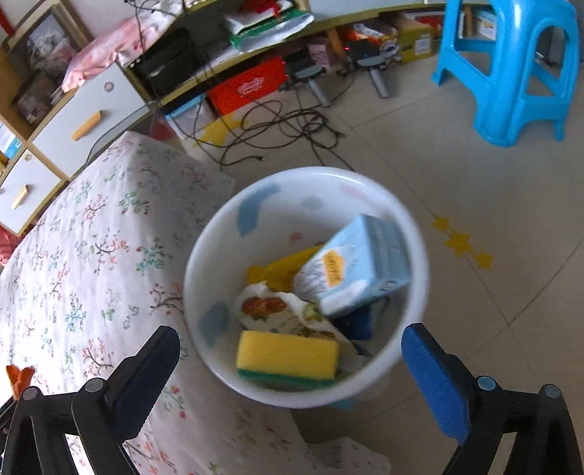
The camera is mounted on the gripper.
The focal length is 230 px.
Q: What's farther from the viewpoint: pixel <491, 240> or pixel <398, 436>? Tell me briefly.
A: Pixel <491, 240> is the farther one.
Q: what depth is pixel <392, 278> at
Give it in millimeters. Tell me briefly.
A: About 154 mm from the camera.
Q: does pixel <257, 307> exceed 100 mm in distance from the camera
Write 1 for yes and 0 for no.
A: 1
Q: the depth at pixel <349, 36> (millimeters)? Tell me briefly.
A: I'd estimate 634 mm.
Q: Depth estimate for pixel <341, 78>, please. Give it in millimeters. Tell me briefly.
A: Roughly 714 mm from the viewpoint.
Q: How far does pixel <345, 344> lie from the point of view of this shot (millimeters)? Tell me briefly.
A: 176 mm, roughly.
